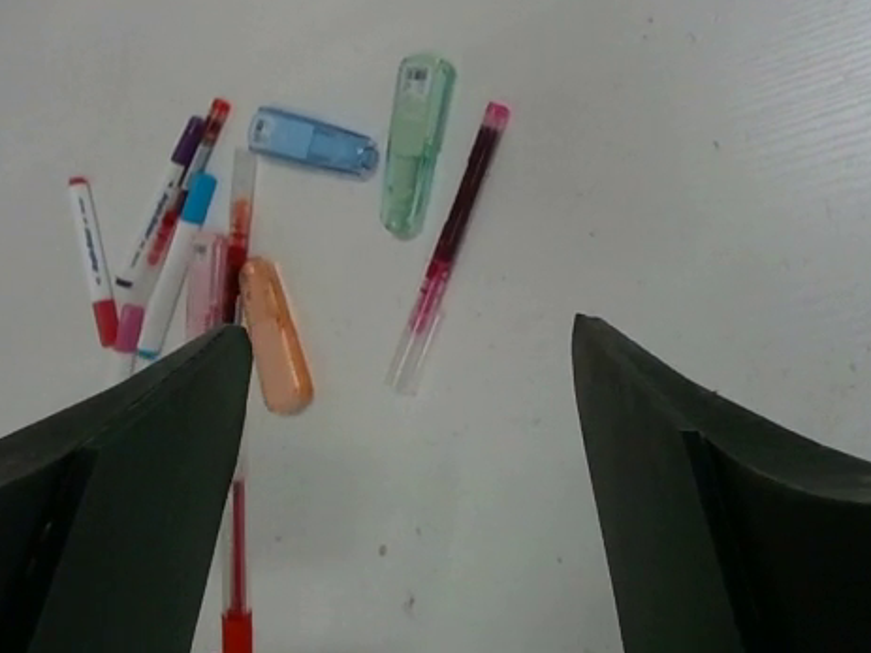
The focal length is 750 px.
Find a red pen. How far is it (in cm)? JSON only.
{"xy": [426, 315], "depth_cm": 34.9}
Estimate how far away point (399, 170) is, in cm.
35.3
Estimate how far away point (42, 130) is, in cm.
54.9
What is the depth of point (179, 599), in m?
0.110
